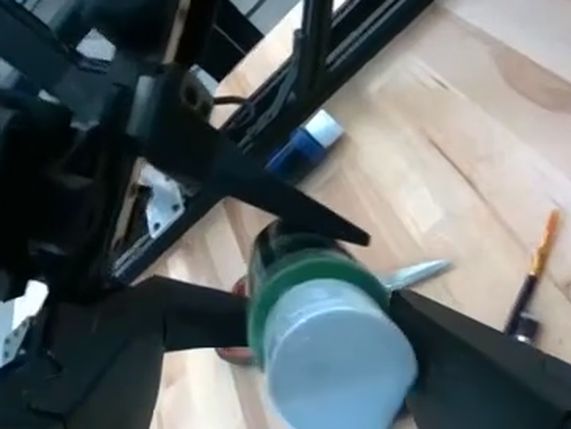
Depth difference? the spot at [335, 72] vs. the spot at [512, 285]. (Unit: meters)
My estimate is 0.170 m.

